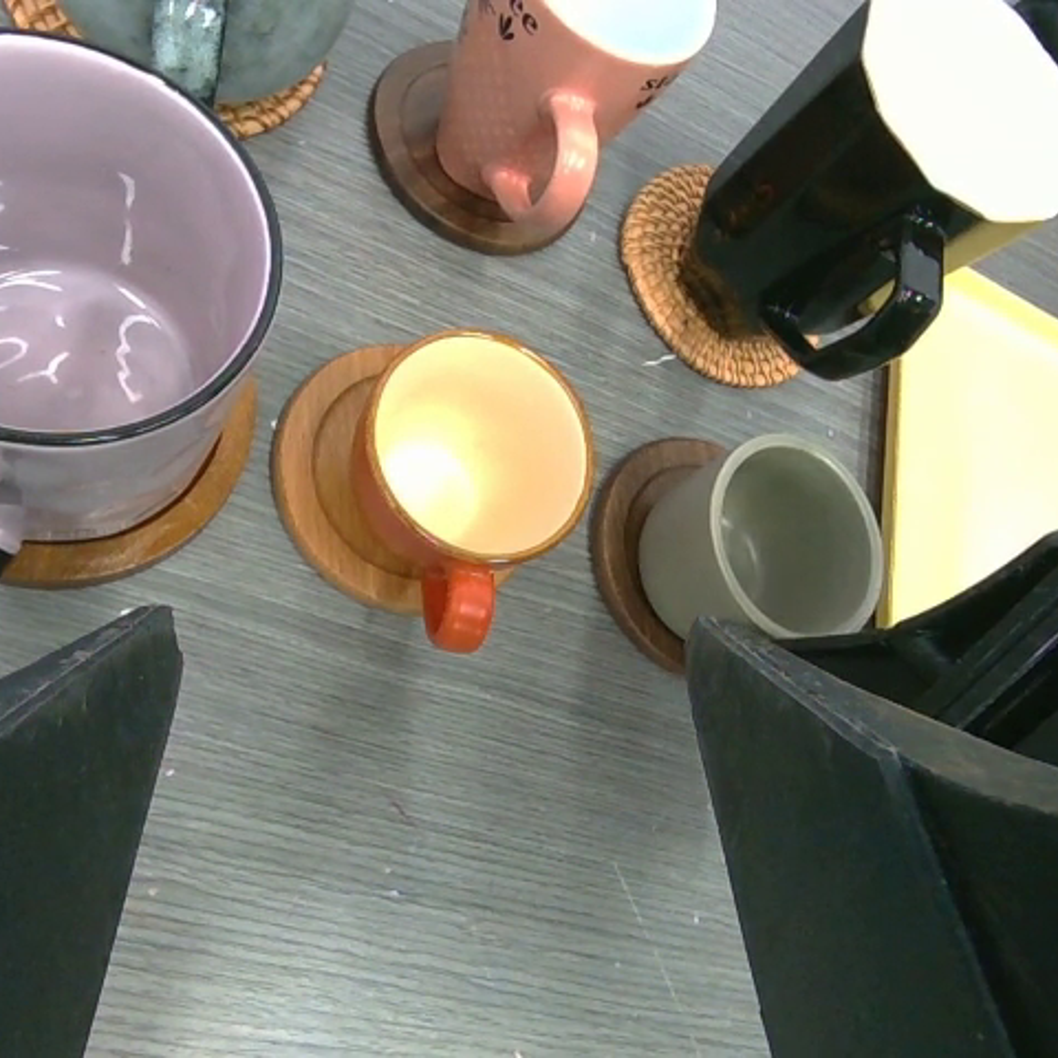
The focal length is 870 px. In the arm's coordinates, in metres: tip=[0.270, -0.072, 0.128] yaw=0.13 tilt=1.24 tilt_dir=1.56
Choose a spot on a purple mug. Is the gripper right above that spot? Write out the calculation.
Purple mug: at (25, 241)
Where the gripper would land: (277, 706)
Offset right in the picture ≈ -0.082 m
Offset up in the picture ≈ 0.106 m
Picture right, in the arm's axes = (cos(yaw), sin(yaw)) = (cos(0.13), sin(0.13)) = (0.992, 0.130)
Picture up, in the arm's axes = (-sin(yaw), cos(yaw)) = (-0.130, 0.992)
Move = offset right × picture right + offset up × picture up = -0.082 × (0.992, 0.130) + 0.106 × (-0.130, 0.992) = (-0.095, 0.094) m
Target = tip + move = (0.270, -0.072) + (-0.095, 0.094) = (0.175, 0.022) m
Length of the move = √((-0.095)² + 0.094²) = 0.134 m
Lined up (within 0.02 m)? 0.134 ≥ 0.02, so no
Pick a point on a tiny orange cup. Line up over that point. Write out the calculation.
Tiny orange cup: at (474, 450)
Where the gripper would land: (277, 706)
Offset right in the picture ≈ 0.033 m
Offset up in the picture ≈ 0.060 m
Picture right, in the arm's axes = (cos(yaw), sin(yaw)) = (cos(0.13), sin(0.13)) = (0.992, 0.130)
Picture up, in the arm's axes = (-sin(yaw), cos(yaw)) = (-0.130, 0.992)
Move = offset right × picture right + offset up × picture up = 0.033 × (0.992, 0.130) + 0.060 × (-0.130, 0.992) = (0.025, 0.064) m
Target = tip + move = (0.270, -0.072) + (0.025, 0.064) = (0.295, -0.008) m
Length of the move = √(0.025² + 0.064²) = 0.069 m
Lined up before the move (within 0.02 m)? 0.069 ≥ 0.02, so no
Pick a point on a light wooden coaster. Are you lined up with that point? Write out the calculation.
Light wooden coaster: at (82, 563)
Where the gripper would land: (277, 706)
Offset right in the picture ≈ -0.057 m
Offset up in the picture ≈ 0.033 m
Picture right, in the arm's axes = (cos(yaw), sin(yaw)) = (cos(0.13), sin(0.13)) = (0.992, 0.130)
Picture up, in the arm's axes = (-sin(yaw), cos(yaw)) = (-0.130, 0.992)
Move = offset right × picture right + offset up × picture up = -0.057 × (0.992, 0.130) + 0.033 × (-0.130, 0.992) = (-0.061, 0.025) m
Target = tip + move = (0.270, -0.072) + (-0.061, 0.025) = (0.209, -0.047) m
Length of the move = √((-0.061)² + 0.025²) = 0.066 m
Lined up (within 0.02 m)? 0.066 ≥ 0.02, so no
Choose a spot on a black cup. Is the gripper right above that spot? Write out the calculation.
Black cup: at (900, 164)
Where the gripper would land: (277, 706)
Offset right in the picture ≈ 0.136 m
Offset up in the picture ≈ 0.143 m
Picture right, in the arm's axes = (cos(yaw), sin(yaw)) = (cos(0.13), sin(0.13)) = (0.992, 0.130)
Picture up, in the arm's axes = (-sin(yaw), cos(yaw)) = (-0.130, 0.992)
Move = offset right × picture right + offset up × picture up = 0.136 × (0.992, 0.130) + 0.143 × (-0.130, 0.992) = (0.116, 0.160) m
Target = tip + move = (0.270, -0.072) + (0.116, 0.160) = (0.386, 0.088) m
Length of the move = √(0.116² + 0.160²) = 0.198 m
Lined up (within 0.02 m)? 0.198 ≥ 0.02, so no
